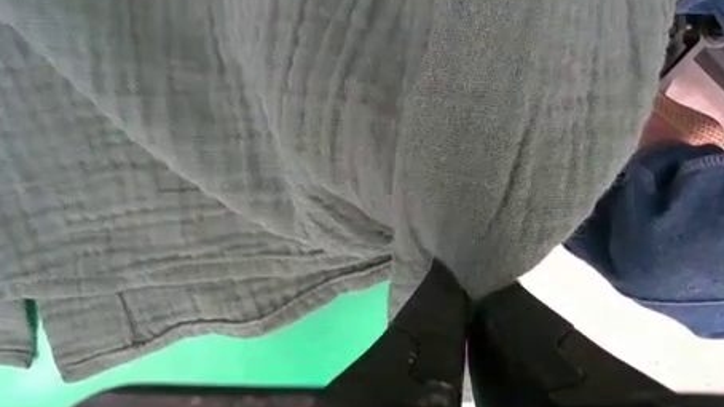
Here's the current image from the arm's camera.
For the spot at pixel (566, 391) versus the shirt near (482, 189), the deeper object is the shirt near (482, 189).
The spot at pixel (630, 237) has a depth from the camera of 432 mm.
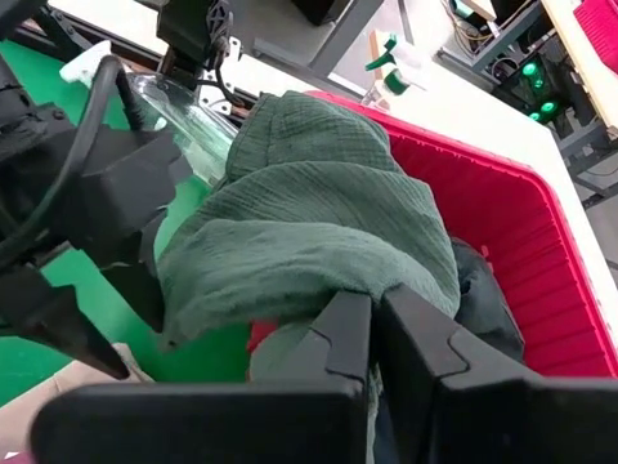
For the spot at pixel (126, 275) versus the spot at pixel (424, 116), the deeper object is the spot at pixel (424, 116).
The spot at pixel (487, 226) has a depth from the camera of 684 mm.
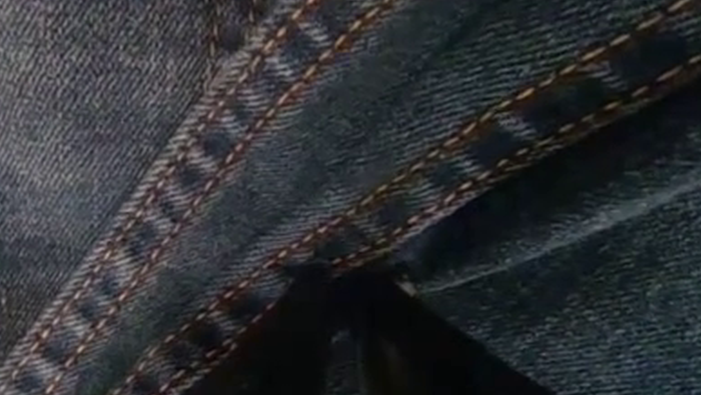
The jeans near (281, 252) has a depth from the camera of 98 mm.
